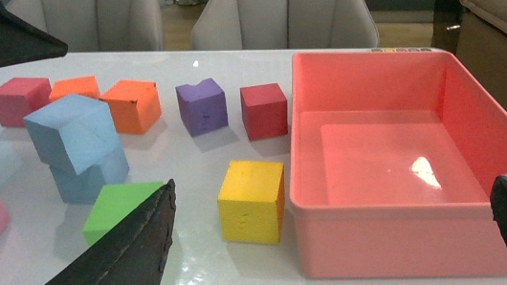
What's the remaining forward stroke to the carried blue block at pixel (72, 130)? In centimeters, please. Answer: 24.9 cm
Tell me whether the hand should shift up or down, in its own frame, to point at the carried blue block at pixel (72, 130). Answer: down
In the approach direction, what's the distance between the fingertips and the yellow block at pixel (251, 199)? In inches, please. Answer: 7.9 in
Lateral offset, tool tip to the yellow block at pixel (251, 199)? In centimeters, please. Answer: left by 4.3 cm
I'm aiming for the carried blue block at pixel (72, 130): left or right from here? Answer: left
